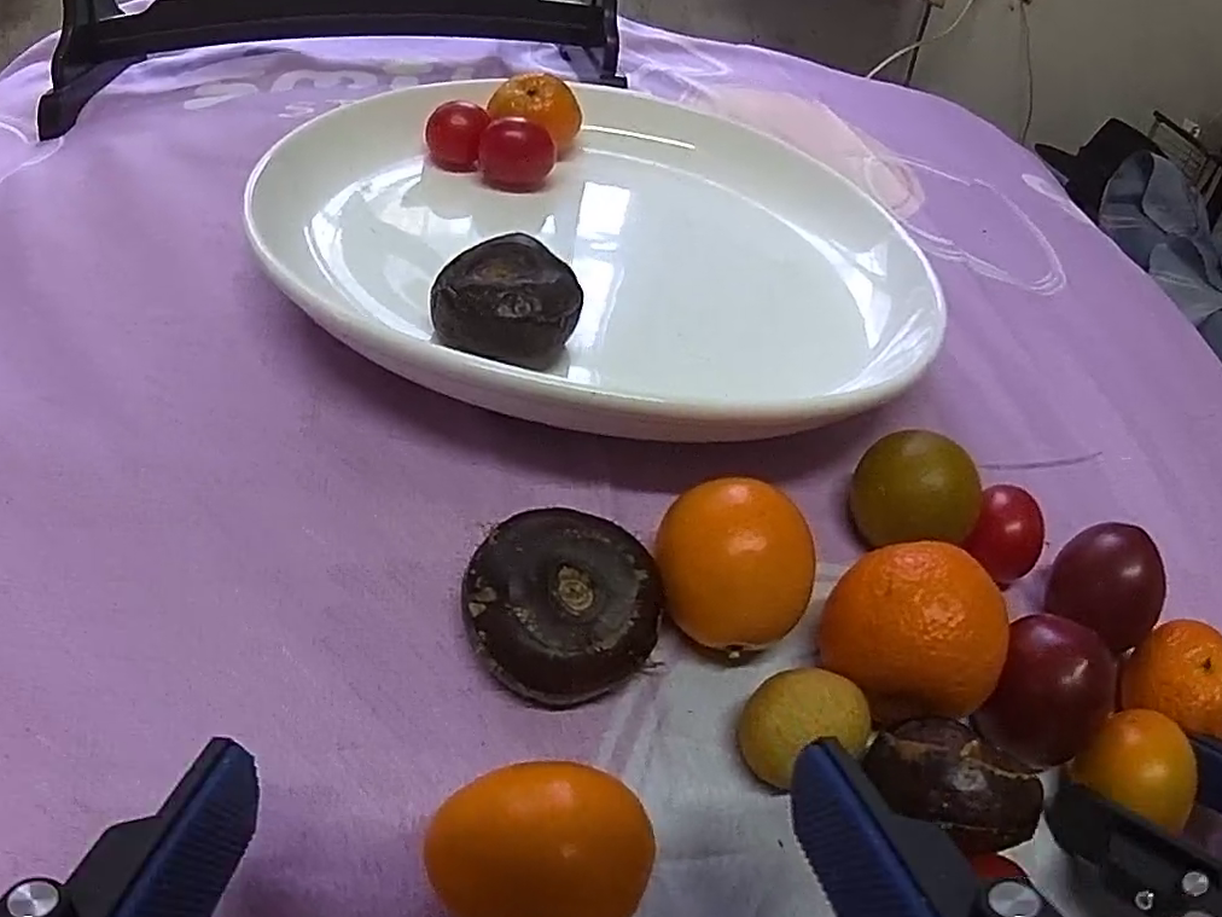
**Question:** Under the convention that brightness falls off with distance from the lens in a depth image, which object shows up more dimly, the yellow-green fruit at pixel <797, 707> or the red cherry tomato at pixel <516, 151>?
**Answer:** the red cherry tomato

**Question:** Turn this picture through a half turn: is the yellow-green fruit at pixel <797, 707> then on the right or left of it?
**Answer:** left

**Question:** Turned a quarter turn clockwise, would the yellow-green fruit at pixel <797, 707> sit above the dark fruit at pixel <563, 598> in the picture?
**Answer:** no

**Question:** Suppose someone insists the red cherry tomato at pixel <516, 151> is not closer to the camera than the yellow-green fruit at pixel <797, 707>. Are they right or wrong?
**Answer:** right

